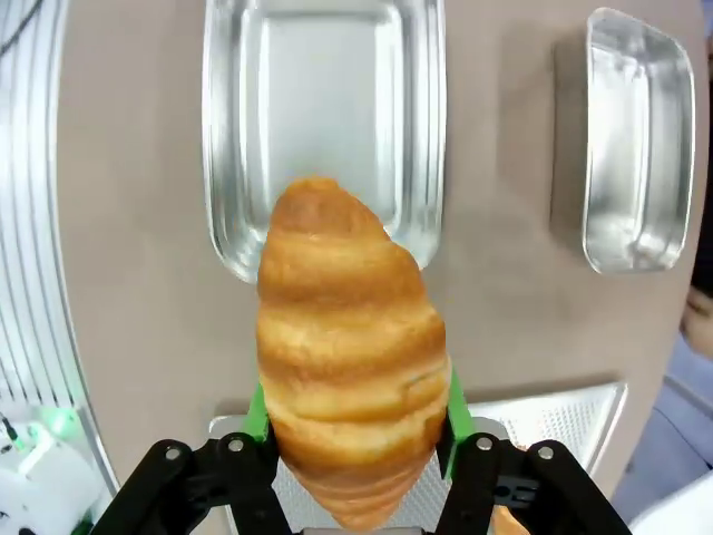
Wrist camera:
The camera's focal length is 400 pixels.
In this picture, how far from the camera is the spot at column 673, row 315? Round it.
It's 34 centimeters away.

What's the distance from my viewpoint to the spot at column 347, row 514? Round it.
11 centimeters, roughly.

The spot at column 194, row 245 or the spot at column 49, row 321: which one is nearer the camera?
The spot at column 194, row 245.

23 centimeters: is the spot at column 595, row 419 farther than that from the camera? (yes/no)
Yes.

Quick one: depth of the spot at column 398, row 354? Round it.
Estimated at 10 centimeters.

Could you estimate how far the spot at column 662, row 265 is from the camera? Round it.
I'd estimate 26 centimeters.

